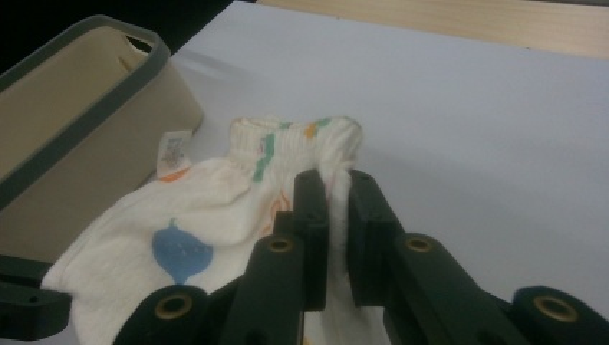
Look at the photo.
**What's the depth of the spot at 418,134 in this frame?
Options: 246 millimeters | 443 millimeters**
246 millimeters

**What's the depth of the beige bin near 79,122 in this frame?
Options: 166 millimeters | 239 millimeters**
239 millimeters

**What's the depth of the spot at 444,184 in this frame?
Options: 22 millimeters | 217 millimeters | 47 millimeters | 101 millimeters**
217 millimeters

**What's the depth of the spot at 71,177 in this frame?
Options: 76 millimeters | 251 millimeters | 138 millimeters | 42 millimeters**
251 millimeters

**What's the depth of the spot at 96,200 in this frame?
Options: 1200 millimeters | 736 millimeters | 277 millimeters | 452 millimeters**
277 millimeters

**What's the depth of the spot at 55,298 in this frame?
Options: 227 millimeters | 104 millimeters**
104 millimeters

